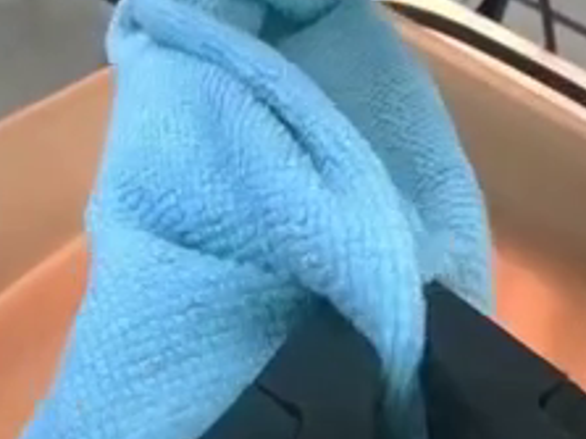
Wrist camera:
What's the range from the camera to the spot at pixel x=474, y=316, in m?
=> 0.092 m.
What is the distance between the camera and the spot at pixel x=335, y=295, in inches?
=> 3.7 in.
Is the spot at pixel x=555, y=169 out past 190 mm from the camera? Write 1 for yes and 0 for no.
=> 1
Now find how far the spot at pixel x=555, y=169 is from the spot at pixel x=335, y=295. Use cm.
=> 27.4 cm.
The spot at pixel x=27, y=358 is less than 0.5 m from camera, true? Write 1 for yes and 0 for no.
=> 1
